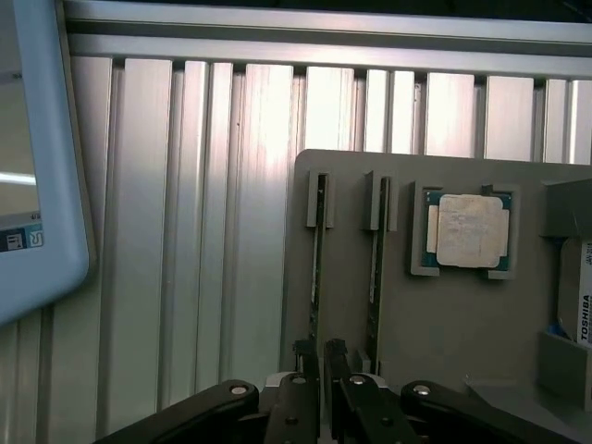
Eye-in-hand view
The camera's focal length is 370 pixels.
**Question:** Estimate, in the real 3D scene, the distance from the drive labelled Toshiba located at [578, 296] to the grey fixture located at [444, 314]. (Unit: centimetres)
**Answer:** 7.4

**Question:** Checking: how far is the grey fixture located at [444, 314] from my camera right now in centimetres?
**Answer:** 22.9

**Question:** how far apart the square silver processor located at [472, 229] and point [30, 176]
(Unit: centimetres)
**Answer:** 25.7

**Question:** How much distance separates the camera from point [109, 260] in centimetres?
**Answer:** 23.5

**Question:** Can you estimate how far point [182, 78] is from point [495, 162] in centimetres?
**Answer:** 21.1

